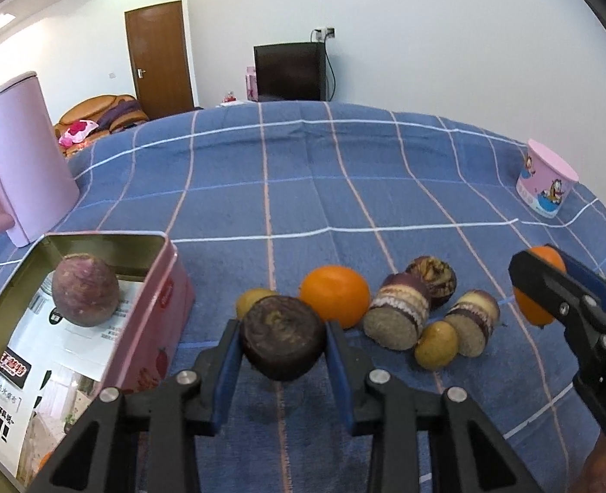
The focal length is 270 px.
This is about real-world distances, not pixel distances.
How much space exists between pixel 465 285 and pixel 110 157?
442mm

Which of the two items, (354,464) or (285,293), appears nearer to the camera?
(354,464)

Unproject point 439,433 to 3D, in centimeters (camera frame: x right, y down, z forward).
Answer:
(4.2, 5.4, 5.6)

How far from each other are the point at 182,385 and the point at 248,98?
7.990 ft

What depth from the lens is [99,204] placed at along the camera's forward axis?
0.251 meters

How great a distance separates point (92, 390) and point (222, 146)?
28.2 cm

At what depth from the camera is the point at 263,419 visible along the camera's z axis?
106 mm

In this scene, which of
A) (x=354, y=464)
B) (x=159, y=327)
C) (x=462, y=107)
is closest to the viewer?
(x=354, y=464)

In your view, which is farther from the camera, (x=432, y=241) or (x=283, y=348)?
(x=432, y=241)

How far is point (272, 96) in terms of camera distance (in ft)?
5.638

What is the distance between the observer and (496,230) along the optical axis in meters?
0.223

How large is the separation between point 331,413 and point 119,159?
1.245 feet

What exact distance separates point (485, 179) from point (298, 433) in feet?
1.285

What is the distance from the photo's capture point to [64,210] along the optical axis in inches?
9.51

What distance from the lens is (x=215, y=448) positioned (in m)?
0.092

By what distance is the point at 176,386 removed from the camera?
0.066 meters

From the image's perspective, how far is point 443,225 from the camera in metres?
0.225

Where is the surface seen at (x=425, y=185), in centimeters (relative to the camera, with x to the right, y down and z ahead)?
(14.5, -7.3, 28.2)

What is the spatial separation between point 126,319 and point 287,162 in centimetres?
24.2

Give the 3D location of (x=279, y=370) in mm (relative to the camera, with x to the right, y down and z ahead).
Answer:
(-9, 49, 96)

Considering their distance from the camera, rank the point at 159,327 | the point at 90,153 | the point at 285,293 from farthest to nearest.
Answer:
the point at 90,153
the point at 285,293
the point at 159,327

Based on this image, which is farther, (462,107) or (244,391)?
(462,107)

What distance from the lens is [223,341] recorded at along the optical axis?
0.094m
